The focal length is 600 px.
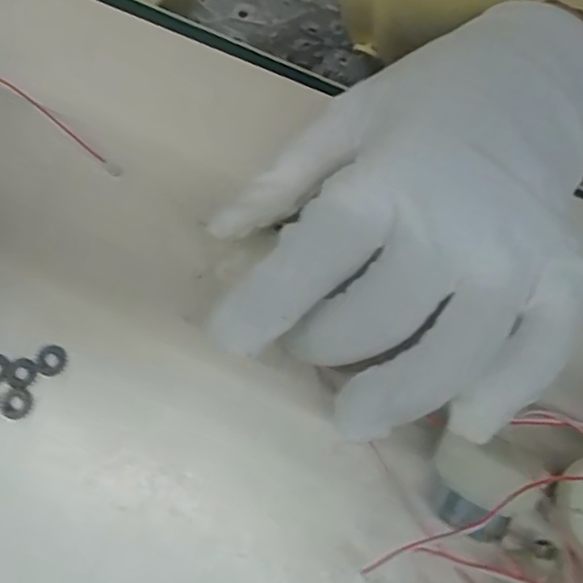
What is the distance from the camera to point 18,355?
212mm

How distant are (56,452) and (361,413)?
0.10 m

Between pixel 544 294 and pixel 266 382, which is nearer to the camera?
pixel 544 294

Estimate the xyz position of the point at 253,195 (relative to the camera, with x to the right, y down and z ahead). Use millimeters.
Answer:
(-12, -32, 197)

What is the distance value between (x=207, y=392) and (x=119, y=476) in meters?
0.04

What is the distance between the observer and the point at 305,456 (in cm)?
20.4

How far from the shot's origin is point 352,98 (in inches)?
7.77

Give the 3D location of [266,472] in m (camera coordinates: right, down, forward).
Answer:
(-0.008, 0.061, 0.203)

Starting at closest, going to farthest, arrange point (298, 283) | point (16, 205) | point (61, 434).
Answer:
point (298, 283) → point (61, 434) → point (16, 205)

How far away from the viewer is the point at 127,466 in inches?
7.98

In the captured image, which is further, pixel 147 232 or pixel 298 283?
pixel 147 232

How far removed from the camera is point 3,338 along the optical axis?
214 millimetres

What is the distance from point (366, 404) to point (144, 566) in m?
0.09

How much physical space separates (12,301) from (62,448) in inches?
2.23

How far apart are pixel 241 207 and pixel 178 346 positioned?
2.16 inches

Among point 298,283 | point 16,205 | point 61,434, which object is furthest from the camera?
point 16,205

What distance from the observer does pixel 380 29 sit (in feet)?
0.83

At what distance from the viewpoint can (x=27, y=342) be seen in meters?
0.21

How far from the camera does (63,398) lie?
8.21 inches

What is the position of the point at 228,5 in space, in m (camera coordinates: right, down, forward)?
(-0.028, -0.128, 0.268)

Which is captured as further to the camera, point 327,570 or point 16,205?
point 16,205

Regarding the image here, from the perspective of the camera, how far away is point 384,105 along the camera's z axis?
7.33 inches

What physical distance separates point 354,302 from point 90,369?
0.10 metres
